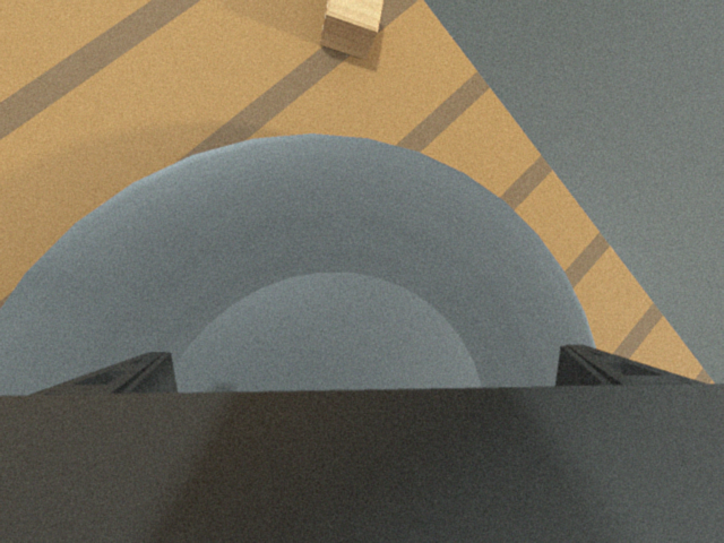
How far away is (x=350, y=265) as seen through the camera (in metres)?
0.170

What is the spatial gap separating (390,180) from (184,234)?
8.8 cm

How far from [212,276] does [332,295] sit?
5.2 cm

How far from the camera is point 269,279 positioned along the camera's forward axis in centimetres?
16.1

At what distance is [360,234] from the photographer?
0.547 ft

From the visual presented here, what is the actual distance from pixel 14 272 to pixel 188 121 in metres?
0.090

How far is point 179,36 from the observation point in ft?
0.519

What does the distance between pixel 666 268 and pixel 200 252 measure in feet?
5.951

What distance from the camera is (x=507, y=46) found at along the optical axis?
1.288 meters

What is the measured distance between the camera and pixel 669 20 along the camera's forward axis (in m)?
1.468

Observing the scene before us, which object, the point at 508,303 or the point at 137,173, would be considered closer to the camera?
the point at 137,173

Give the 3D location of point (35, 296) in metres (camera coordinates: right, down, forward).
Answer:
(-0.113, 0.009, 0.127)

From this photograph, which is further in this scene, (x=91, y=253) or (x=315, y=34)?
(x=315, y=34)

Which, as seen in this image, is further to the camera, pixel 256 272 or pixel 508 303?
pixel 508 303

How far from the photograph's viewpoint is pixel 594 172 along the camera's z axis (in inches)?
53.94

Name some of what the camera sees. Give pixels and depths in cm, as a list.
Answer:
- plate (298, 278): 16.5 cm
- cube (351, 25): 15.6 cm

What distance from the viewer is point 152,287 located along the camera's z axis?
0.472 feet

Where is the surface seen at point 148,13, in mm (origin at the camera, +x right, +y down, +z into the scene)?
(-90, -109, 156)
